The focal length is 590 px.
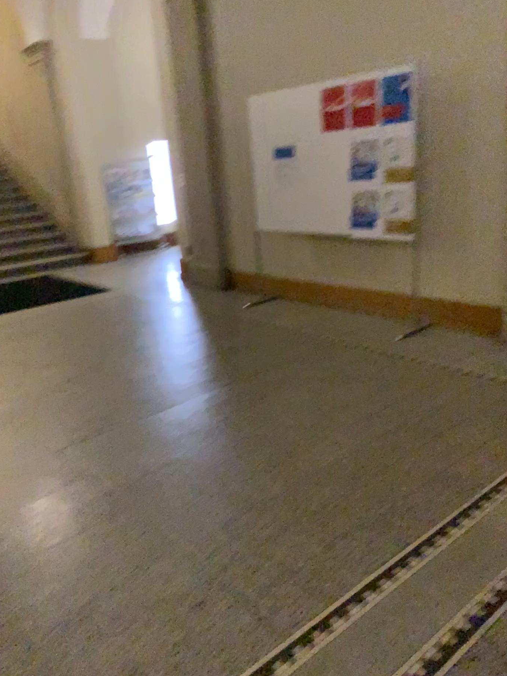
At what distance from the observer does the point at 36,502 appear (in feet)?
8.77

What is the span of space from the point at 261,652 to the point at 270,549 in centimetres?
51

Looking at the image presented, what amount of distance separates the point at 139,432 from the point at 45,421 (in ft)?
2.21

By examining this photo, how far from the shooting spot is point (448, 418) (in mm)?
3158

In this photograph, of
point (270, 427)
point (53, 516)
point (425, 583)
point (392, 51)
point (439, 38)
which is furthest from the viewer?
point (392, 51)

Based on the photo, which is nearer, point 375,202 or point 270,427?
point 270,427

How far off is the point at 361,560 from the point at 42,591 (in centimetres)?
115

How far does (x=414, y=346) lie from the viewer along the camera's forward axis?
4.31 meters

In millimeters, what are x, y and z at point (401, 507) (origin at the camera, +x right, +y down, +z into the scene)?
(601, 692, 2417)

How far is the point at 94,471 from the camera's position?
289 cm

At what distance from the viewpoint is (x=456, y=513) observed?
90.6 inches

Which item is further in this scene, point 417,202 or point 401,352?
point 417,202

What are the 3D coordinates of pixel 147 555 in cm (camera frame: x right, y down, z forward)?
(-40, 83, 226)

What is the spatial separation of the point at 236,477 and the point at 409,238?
2.59 m

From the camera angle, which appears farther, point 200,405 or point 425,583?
point 200,405

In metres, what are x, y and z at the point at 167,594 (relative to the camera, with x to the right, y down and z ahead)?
(-0.30, 0.88, 2.04)

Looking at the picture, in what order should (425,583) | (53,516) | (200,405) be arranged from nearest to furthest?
(425,583) → (53,516) → (200,405)

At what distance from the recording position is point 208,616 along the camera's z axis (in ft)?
6.31

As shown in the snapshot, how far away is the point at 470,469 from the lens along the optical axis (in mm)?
2670

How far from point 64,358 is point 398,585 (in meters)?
3.52

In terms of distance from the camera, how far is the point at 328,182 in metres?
4.89

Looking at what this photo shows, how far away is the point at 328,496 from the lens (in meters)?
2.54

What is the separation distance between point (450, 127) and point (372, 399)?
2129mm
